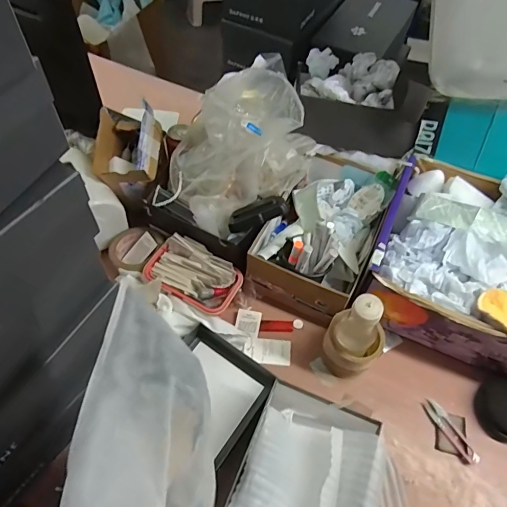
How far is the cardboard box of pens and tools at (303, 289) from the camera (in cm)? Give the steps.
Opposite edges: (346, 160), (254, 293)
True size: about 30.1 cm
Size in the image = sqrt((346 - 254)^2 + (293 - 160)^2) = 162 px
Focal length: about 410 px
Distance from the camera = focal length * true size / size in the image = 410 * 30.1 / 162 = 76.2 cm
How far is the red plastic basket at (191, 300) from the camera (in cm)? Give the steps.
Opposite edges: (152, 254), (233, 298)
True size: about 16.4 cm
Size in the image = sqrt((233 - 152)^2 + (298 - 254)^2) = 92 px
Distance from the camera = focal length * true size / size in the image = 410 * 16.4 / 92 = 73.1 cm
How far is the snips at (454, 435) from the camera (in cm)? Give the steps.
Opposite edges: (425, 399), (476, 463)
True size: about 12.7 cm
Size in the image = sqrt((476 - 425)^2 + (463 - 399)^2) = 82 px
Distance from the camera = focal length * true size / size in the image = 410 * 12.7 / 82 = 63.5 cm
